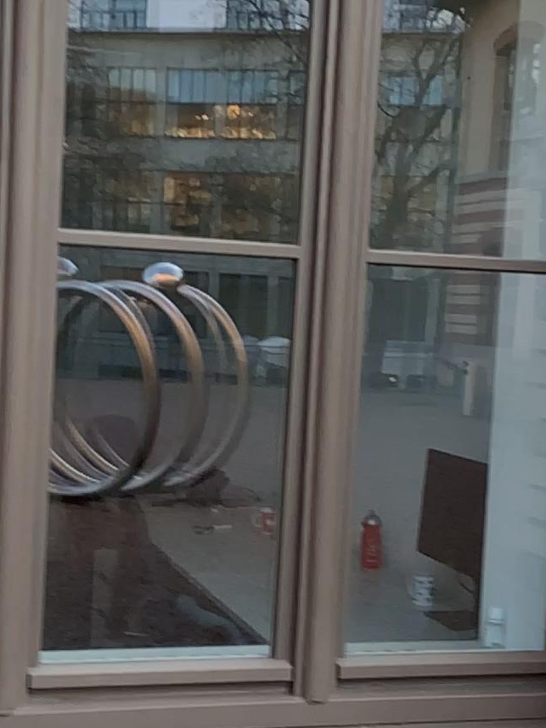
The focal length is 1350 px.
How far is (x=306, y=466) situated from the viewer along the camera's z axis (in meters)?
2.41

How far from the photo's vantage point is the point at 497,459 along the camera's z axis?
9.72 feet

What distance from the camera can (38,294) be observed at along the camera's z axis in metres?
2.25

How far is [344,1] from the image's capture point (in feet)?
7.99

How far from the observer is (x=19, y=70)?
2.22 m

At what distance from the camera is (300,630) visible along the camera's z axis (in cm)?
248

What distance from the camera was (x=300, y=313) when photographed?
2393mm

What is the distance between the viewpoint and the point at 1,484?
7.42 ft

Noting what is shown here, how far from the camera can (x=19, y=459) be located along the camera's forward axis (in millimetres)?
2259
